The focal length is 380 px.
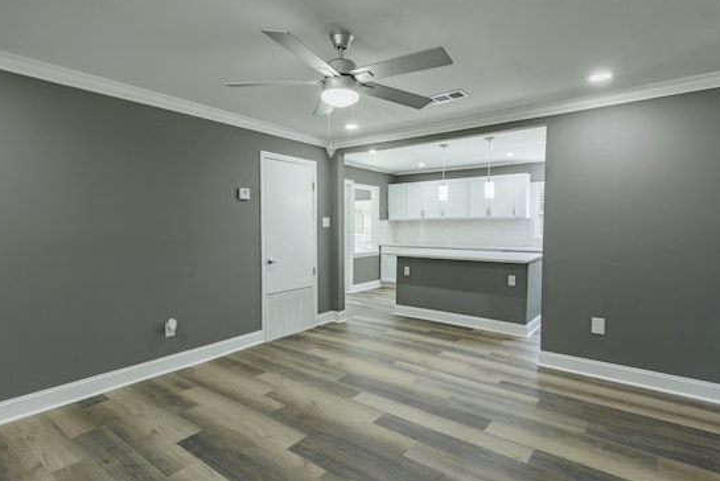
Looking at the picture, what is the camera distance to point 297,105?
3565 mm

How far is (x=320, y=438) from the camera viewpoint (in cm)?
242

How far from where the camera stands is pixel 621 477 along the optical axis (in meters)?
2.09

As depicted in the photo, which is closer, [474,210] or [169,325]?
[169,325]

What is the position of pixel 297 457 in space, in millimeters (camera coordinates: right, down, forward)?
(-371, 1286, 2211)

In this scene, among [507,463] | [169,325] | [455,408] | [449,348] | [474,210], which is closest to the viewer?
[507,463]

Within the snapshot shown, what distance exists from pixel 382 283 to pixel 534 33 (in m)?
6.56

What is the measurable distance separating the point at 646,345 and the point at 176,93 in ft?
15.0

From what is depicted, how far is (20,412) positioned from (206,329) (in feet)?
4.91

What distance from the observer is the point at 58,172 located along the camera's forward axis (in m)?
2.75

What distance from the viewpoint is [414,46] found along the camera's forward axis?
2.42 meters

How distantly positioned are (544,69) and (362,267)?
564cm

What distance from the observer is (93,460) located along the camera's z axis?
2.14 meters

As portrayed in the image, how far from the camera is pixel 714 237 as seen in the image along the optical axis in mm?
3016

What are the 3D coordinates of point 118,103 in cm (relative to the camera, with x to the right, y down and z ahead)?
(-201, -114, 306)

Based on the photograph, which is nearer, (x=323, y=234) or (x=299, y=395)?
(x=299, y=395)

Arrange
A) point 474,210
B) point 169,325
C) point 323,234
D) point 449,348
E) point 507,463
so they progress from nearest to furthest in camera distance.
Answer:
point 507,463 → point 169,325 → point 449,348 → point 323,234 → point 474,210

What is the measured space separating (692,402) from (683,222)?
1.39 m

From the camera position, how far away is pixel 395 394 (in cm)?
305

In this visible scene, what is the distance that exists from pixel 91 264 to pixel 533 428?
3489 mm

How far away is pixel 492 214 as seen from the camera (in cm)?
705

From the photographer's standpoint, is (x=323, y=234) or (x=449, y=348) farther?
(x=323, y=234)

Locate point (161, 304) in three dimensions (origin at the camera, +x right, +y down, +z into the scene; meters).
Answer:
(-1.83, 0.59, 3.40)
